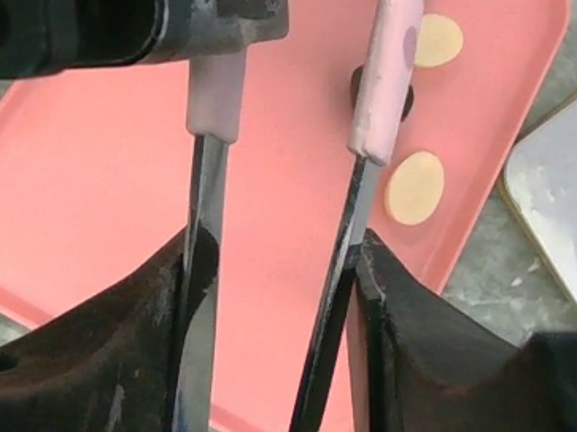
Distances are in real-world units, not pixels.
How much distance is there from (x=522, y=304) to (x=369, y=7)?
183mm

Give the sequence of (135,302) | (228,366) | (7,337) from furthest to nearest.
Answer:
(228,366), (7,337), (135,302)

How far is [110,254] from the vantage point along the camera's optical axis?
0.31 meters

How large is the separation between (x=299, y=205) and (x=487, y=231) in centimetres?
11.1

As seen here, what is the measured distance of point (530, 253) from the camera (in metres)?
0.39

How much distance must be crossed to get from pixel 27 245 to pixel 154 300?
0.22m

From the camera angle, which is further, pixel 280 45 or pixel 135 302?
pixel 280 45

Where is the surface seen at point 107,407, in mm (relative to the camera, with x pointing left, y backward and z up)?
(19, -74, -20)

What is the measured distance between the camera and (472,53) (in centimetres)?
37.0

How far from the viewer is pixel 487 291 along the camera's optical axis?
375mm

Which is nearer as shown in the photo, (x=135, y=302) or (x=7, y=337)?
(x=135, y=302)

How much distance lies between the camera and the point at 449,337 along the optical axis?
0.275ft

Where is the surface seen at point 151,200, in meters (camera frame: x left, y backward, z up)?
(0.062, -0.315, 0.007)

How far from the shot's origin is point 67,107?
30.3 centimetres

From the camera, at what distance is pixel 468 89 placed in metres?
0.37

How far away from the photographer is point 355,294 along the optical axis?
116 mm

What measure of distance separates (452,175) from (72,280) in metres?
0.20

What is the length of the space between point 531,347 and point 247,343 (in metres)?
0.30

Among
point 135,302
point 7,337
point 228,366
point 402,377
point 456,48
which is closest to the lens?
point 402,377

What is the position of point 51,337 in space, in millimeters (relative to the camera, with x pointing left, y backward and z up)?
(29, -88, -15)

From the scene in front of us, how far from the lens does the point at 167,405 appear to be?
104 mm

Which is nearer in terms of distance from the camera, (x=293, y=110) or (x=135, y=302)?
(x=135, y=302)

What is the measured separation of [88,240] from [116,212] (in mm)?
17
